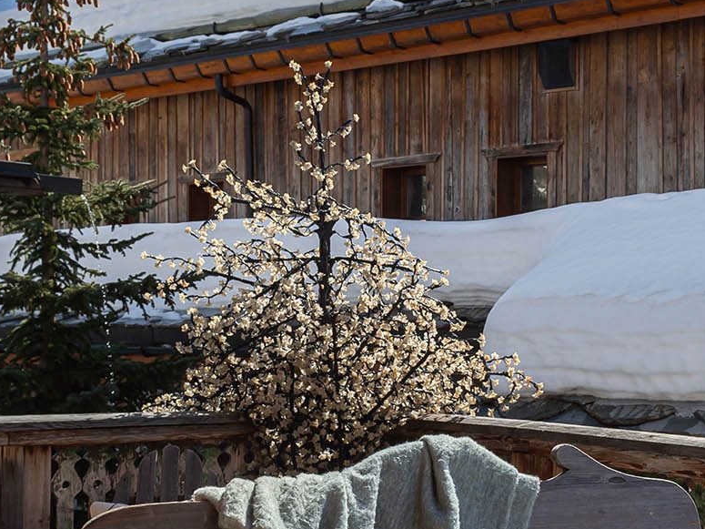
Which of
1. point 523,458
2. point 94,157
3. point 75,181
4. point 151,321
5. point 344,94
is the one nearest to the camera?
point 523,458

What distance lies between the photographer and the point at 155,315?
9.41 metres

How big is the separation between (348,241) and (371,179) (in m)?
5.64

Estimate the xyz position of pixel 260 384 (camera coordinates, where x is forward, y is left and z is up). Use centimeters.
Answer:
(525, 40, -54)

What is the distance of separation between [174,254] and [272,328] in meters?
4.78

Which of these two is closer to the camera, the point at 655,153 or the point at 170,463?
the point at 170,463

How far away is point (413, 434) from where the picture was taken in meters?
5.11

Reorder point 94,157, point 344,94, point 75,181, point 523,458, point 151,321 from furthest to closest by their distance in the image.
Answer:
1. point 94,157
2. point 344,94
3. point 151,321
4. point 75,181
5. point 523,458

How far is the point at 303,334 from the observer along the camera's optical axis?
17.4 ft

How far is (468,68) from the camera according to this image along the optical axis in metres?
10.5

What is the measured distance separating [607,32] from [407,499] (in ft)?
24.1

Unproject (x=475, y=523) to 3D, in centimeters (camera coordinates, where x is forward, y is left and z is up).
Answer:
(292, -31, -66)

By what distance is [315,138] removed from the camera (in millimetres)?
6264

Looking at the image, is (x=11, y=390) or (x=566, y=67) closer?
(x=11, y=390)

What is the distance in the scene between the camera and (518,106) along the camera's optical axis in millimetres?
10134

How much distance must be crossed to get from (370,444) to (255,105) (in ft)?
24.6

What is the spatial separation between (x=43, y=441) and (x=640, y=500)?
2735 mm

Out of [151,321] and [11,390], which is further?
[151,321]

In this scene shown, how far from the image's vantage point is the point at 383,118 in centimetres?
1117

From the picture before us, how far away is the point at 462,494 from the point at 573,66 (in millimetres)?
7334

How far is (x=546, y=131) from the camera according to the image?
9.93 metres

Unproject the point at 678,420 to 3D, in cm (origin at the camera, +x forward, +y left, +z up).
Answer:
(615, -177, -84)

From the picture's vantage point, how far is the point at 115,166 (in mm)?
13323
